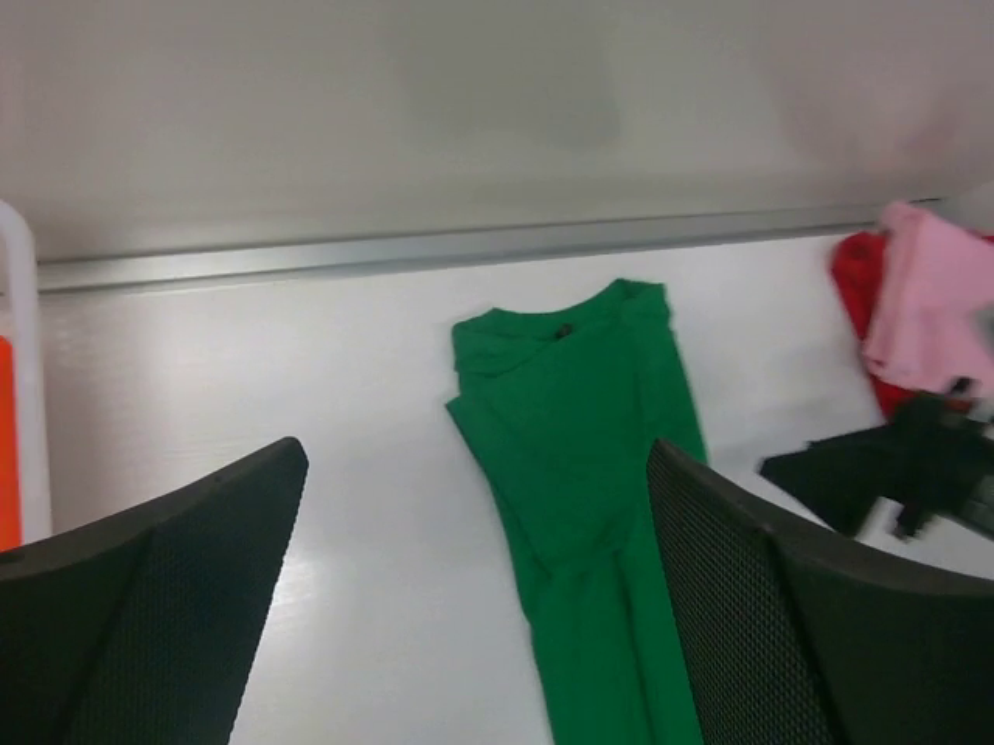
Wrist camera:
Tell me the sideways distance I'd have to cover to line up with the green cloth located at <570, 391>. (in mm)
Right by 68 mm.
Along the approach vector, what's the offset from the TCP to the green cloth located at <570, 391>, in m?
0.248 m.
